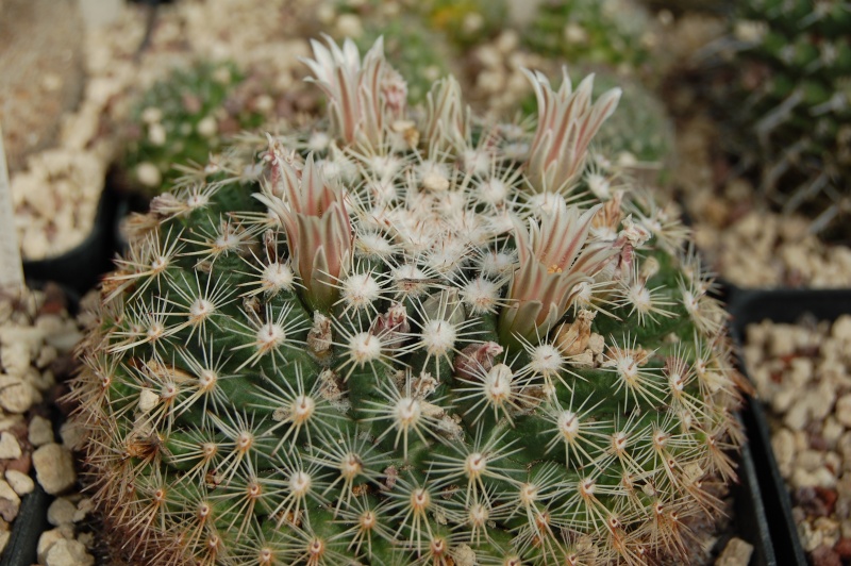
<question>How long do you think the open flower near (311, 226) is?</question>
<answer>approximately 2.2 centimeters</answer>
